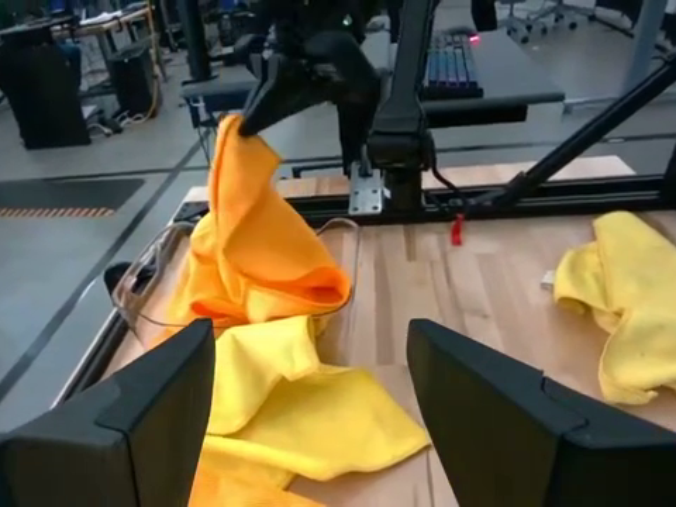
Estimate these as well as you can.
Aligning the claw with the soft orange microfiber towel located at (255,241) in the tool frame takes 27 mm left and 85 mm down.
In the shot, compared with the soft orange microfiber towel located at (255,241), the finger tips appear lower.
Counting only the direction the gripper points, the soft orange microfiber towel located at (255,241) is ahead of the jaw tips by 339 mm.
